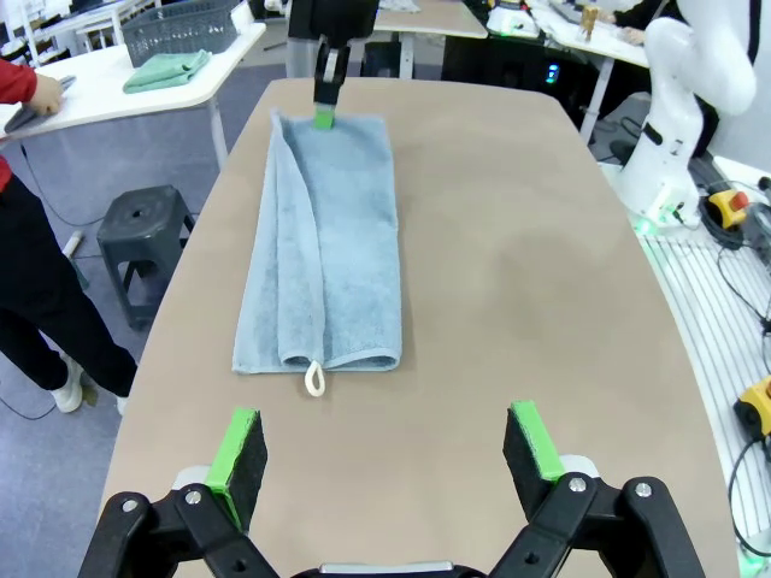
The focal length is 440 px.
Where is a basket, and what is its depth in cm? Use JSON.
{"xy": [196, 24], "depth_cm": 88.3}
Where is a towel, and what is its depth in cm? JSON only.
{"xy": [322, 294], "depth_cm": 43.7}
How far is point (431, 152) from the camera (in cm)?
64.3
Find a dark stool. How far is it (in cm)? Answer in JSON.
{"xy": [146, 219], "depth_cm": 122.7}
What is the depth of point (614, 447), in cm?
35.4
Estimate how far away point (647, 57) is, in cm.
64.0
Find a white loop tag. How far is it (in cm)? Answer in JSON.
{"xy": [317, 390], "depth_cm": 38.5}
